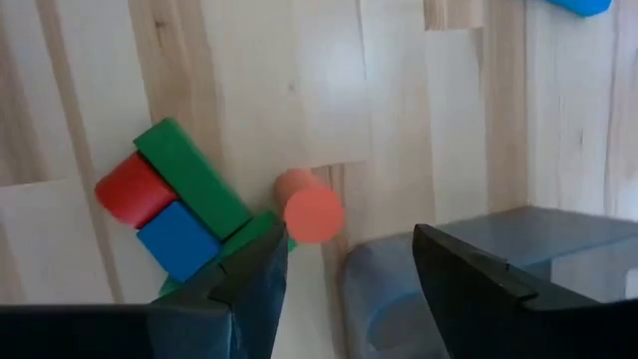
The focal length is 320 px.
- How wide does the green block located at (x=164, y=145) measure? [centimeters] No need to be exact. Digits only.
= 2
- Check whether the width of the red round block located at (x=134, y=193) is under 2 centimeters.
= nope
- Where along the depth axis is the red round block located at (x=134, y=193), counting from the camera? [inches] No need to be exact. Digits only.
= 7
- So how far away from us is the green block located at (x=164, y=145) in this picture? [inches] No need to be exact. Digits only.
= 7
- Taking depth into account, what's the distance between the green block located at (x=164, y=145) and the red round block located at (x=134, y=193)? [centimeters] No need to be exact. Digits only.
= 3
